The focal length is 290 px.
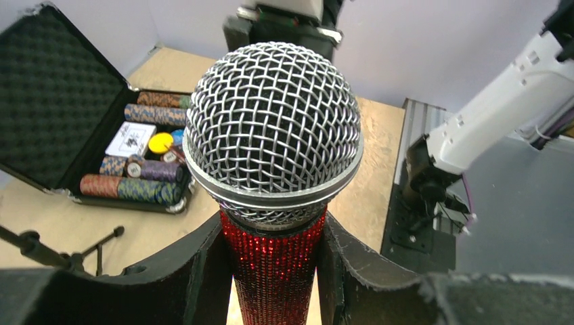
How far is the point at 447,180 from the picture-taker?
1.459 feet

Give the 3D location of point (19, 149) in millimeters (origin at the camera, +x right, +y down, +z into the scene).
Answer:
(-439, -25, 465)

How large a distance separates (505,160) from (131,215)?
77.7 centimetres

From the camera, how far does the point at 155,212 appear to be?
1.745 ft

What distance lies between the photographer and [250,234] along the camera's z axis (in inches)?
3.92

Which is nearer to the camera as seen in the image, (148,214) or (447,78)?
(148,214)

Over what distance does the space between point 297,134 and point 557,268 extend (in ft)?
2.117

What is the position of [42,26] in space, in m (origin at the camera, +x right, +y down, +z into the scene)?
(-0.447, -0.249, 0.517)

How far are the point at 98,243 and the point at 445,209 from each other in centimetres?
59.7

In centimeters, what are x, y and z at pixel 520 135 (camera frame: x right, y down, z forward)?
(54.0, -6.9, 67.7)

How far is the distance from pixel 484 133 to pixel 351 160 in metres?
0.369

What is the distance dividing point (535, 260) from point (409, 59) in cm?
46.1

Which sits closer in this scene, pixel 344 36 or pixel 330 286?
pixel 330 286

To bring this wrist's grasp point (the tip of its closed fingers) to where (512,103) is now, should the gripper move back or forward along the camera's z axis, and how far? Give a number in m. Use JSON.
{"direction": "forward", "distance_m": 0.183}

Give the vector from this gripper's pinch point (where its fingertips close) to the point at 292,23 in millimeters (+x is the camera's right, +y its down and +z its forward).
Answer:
(9, -125, 57)

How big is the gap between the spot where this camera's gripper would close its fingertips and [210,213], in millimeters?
416

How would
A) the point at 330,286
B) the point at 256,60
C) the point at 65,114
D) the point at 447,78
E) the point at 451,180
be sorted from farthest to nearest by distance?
the point at 447,78 → the point at 65,114 → the point at 451,180 → the point at 256,60 → the point at 330,286

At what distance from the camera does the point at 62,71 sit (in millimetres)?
545

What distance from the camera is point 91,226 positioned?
50.9 centimetres

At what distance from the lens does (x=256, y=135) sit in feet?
0.246

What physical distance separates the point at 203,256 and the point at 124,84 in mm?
717

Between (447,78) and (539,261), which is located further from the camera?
(447,78)

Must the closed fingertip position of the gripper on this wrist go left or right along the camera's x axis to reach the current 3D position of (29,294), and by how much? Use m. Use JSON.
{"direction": "left", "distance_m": 0.022}

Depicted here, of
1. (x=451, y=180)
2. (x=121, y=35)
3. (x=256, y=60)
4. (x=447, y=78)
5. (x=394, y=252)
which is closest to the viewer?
(x=256, y=60)

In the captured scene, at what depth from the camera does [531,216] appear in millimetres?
553

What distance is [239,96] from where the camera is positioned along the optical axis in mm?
77

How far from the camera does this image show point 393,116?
710 mm
